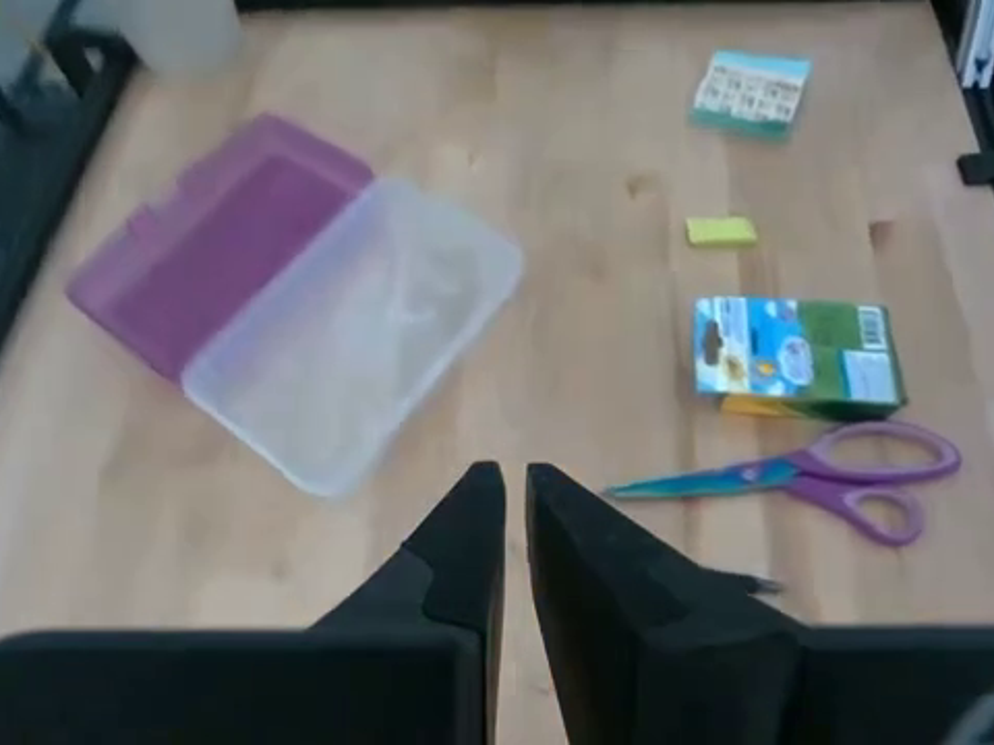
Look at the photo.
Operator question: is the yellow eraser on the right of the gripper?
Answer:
yes
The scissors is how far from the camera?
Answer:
approximately 391mm
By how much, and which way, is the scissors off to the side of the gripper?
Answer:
212mm right
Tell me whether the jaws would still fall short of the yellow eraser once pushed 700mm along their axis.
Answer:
no
